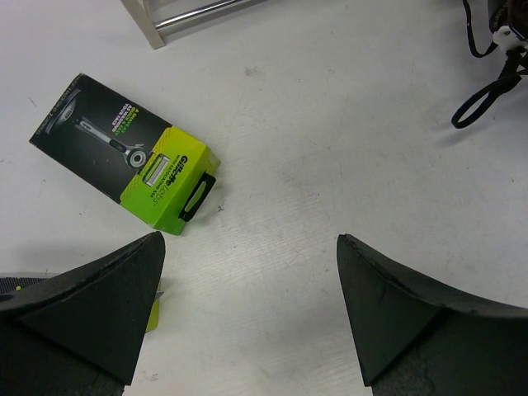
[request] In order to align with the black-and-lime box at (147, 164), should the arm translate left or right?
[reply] left
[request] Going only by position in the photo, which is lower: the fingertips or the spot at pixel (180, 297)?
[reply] the spot at pixel (180, 297)
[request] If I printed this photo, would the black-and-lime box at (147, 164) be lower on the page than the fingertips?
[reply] no
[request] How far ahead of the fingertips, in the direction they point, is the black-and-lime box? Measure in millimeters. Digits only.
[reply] 151
